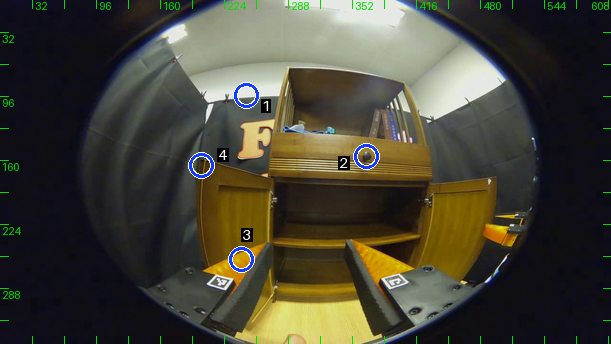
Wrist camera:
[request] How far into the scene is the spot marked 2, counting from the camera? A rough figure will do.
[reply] 41 centimeters
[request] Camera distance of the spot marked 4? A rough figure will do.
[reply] 16 centimeters
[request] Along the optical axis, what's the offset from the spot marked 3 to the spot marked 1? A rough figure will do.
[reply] 102 centimeters
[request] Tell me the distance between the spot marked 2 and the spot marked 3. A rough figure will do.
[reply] 40 centimeters
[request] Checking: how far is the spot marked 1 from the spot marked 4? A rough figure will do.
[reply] 129 centimeters
